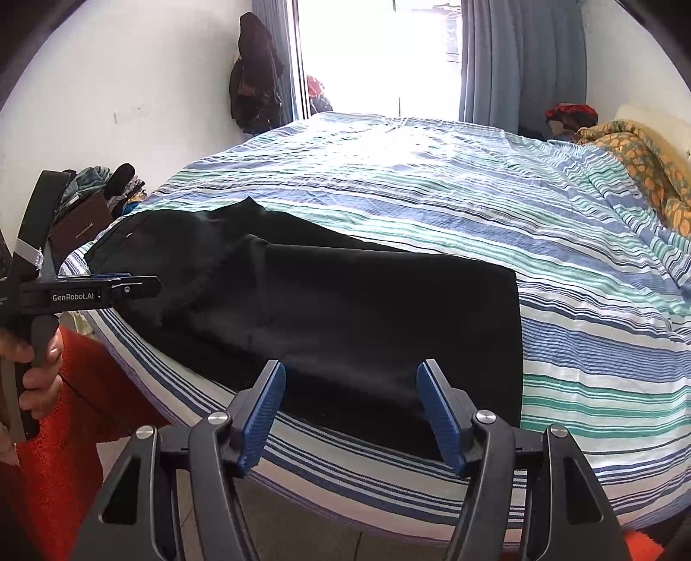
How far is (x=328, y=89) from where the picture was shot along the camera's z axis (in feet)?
8.534

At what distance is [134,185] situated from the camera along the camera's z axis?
1160mm

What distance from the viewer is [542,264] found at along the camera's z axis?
28.6cm

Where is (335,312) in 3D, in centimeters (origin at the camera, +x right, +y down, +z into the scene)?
(-1.2, 1.3, 21.2)

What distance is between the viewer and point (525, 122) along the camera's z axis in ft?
5.062

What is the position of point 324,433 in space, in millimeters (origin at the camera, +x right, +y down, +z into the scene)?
(-17, 89, 157)

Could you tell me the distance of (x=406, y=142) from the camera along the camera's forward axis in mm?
807

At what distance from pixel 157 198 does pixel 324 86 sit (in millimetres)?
3104

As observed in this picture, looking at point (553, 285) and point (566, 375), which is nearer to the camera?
point (566, 375)

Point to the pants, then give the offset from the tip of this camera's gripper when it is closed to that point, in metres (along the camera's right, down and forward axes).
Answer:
[346,310], offset (-0.004, -0.026, 0.084)

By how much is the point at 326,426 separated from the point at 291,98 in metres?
3.053

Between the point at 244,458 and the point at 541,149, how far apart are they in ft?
4.811

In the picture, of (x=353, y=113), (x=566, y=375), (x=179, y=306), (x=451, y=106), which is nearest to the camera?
(x=566, y=375)

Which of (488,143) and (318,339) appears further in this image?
(488,143)

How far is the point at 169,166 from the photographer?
161.1 cm

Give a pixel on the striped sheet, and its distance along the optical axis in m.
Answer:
[562, 302], 0.217 m

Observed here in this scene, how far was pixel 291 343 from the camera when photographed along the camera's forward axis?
18.8cm

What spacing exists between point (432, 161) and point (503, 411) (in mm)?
659

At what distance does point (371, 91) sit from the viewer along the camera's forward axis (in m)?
2.297
